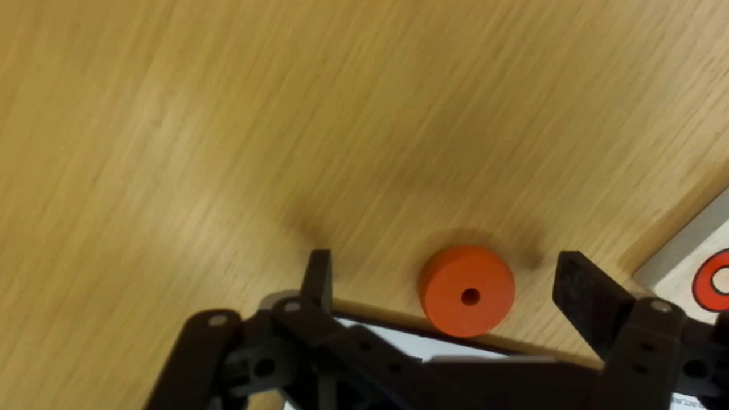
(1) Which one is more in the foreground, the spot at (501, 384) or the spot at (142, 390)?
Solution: the spot at (501, 384)
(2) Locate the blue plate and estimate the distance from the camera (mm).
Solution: not in view
